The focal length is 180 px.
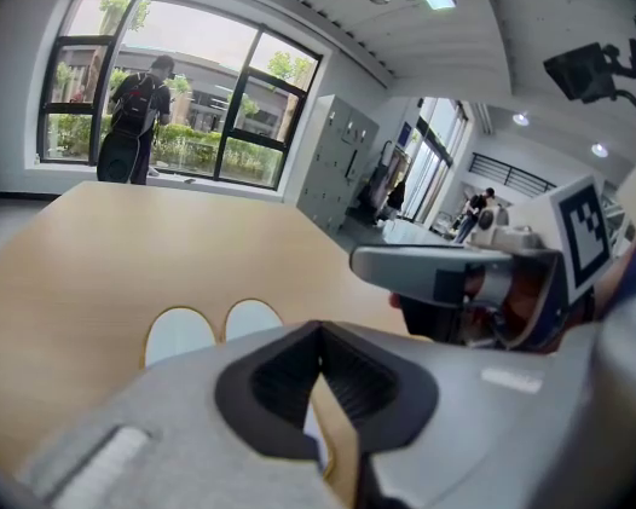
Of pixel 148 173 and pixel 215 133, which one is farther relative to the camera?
pixel 215 133

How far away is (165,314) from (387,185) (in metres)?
3.161

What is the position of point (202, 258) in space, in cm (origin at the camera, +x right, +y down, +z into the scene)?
(-24.9, 1.3, 35.4)

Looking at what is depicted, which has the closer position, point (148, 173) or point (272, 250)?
point (272, 250)

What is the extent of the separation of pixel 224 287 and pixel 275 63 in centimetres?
262.8

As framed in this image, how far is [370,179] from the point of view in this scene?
2.788 m

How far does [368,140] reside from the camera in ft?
6.734

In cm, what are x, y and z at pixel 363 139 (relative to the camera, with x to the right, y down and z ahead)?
(59.3, -144.7, 200.8)

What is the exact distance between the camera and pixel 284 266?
0.441 metres

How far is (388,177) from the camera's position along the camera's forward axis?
2.703 meters

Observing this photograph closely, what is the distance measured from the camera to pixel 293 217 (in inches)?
29.98

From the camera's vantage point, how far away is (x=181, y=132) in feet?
4.836

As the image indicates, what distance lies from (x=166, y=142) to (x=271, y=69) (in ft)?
5.016

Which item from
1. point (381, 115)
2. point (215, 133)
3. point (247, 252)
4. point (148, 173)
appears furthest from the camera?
point (381, 115)

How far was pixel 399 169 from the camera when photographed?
8.783 ft

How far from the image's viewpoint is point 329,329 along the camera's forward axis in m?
0.097

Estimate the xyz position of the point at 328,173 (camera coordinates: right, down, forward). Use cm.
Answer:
(13.0, -97.7, 205.8)

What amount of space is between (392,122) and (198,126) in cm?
294.1

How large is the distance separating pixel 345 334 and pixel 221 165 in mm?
2483

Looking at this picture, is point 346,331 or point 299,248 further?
point 299,248

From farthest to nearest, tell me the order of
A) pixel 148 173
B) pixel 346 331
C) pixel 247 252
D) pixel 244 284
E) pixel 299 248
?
1. pixel 148 173
2. pixel 299 248
3. pixel 247 252
4. pixel 244 284
5. pixel 346 331

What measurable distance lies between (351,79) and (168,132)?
2.406 metres

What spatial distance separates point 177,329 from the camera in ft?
0.699
